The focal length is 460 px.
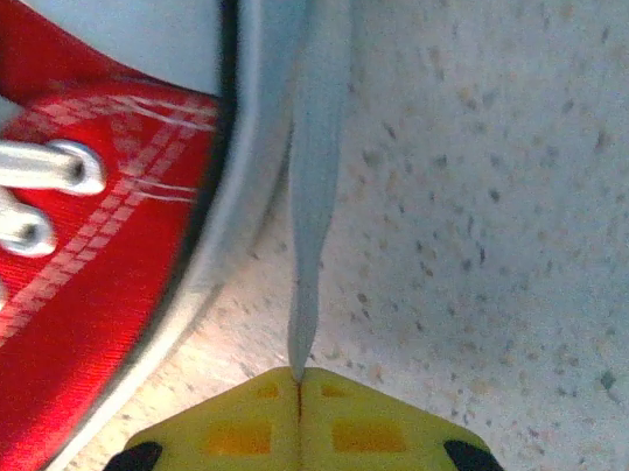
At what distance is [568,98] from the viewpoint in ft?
0.310

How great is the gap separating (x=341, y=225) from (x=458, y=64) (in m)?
0.043

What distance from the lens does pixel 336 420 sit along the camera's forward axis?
0.071m

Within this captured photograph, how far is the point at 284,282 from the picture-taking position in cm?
11.3

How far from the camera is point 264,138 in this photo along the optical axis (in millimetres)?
91

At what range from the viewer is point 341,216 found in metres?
0.107

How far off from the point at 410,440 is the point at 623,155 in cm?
7.3

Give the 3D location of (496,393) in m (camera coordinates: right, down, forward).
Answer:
(0.043, 0.037, 0.110)

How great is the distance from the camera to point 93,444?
133mm

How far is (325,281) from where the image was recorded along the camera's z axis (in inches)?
4.37

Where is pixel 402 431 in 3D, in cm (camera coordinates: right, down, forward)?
(1.3, 2.9, 6.8)

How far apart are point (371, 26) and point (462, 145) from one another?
3.2 centimetres

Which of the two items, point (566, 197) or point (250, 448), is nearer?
point (250, 448)

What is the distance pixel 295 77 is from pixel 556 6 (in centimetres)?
5.4

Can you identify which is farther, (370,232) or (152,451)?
(370,232)

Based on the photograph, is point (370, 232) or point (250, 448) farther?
point (370, 232)

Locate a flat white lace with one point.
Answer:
(315, 171)

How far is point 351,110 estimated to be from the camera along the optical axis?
0.102m
